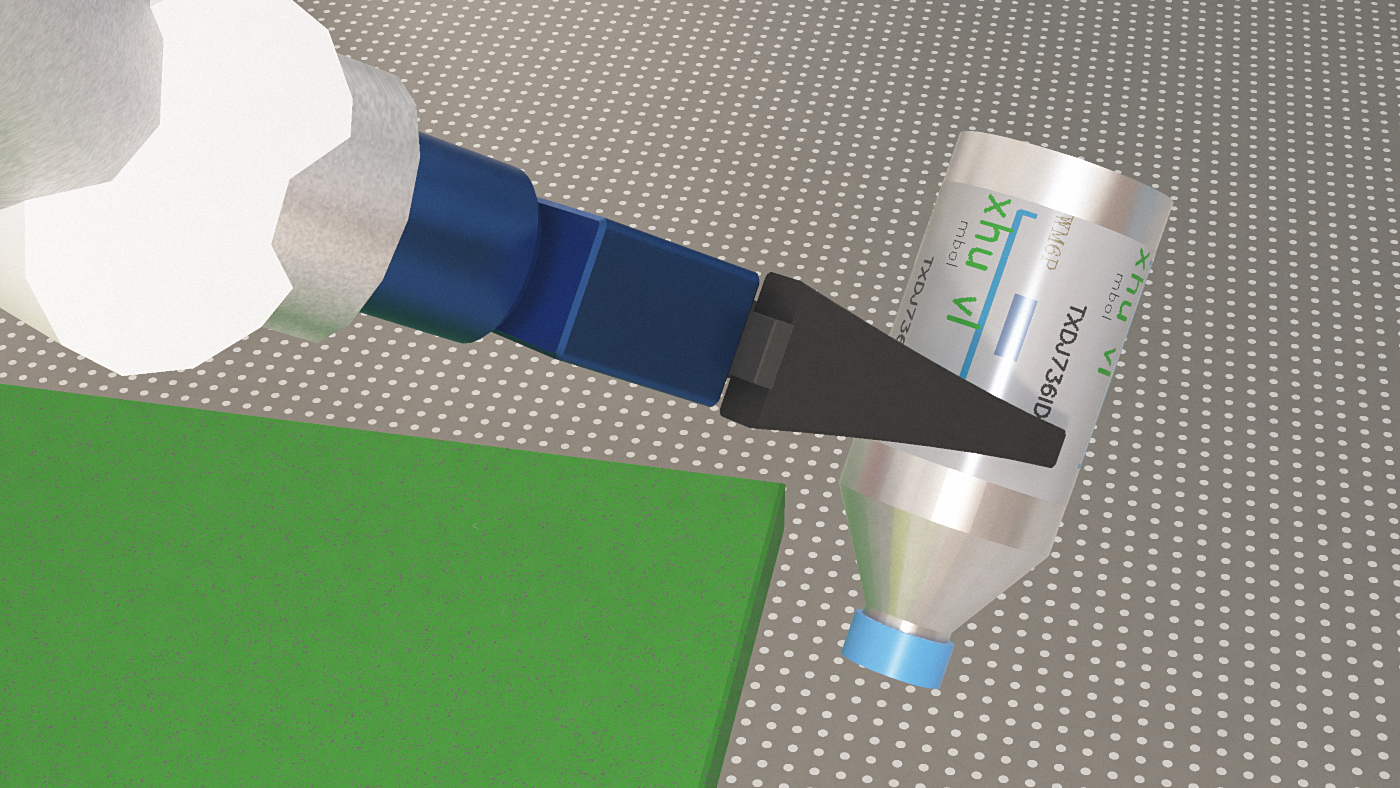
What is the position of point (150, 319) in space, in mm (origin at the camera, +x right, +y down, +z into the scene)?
(-112, -15, 449)

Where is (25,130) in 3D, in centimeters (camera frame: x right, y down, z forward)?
(-11.6, -4.5, 37.9)

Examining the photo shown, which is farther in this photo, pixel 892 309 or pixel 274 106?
pixel 892 309

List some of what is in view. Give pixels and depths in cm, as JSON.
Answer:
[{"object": "bottle", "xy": [1023, 335], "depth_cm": 59.6}]

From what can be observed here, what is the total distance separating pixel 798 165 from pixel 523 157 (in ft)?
1.088

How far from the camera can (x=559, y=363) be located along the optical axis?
2.323 meters

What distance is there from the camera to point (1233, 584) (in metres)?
2.048

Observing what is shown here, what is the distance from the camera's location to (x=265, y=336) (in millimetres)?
2363

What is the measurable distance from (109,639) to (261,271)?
0.440 metres

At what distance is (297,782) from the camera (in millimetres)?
807

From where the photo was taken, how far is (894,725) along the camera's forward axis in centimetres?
190.8

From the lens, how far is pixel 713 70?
9.240 ft

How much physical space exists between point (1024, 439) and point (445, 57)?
7.677ft

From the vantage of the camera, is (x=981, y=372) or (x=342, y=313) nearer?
(x=342, y=313)

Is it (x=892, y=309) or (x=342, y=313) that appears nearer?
(x=342, y=313)

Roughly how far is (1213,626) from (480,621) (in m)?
1.264

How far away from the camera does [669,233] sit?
2.518 meters

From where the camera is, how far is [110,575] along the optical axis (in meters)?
0.897
